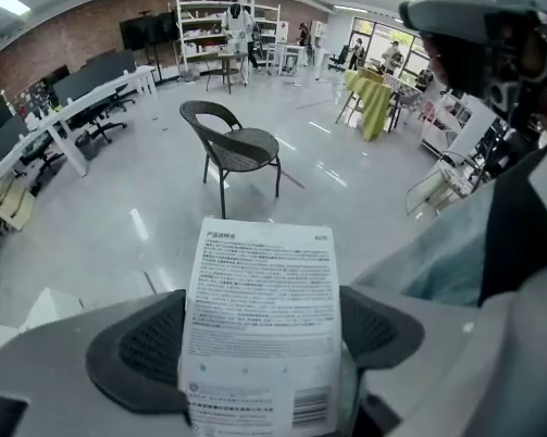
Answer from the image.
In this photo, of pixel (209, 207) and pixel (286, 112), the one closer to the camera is pixel (209, 207).
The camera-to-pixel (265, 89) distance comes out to 2.7 m.
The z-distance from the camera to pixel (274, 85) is 2.9 m.
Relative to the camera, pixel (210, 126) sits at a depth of 1.8 m.
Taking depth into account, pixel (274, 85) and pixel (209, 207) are 3.2 m apart.
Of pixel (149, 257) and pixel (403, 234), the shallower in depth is pixel (149, 257).
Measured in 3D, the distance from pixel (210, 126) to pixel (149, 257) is 1.7 m.
